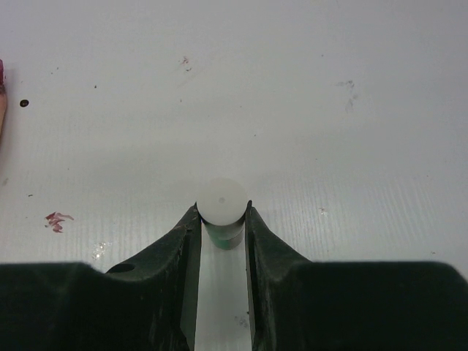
Prompt: How far is the small green bottle at pixel column 224, row 235 from the end effector fingertips in inches? Just the number.
Response: 0.4

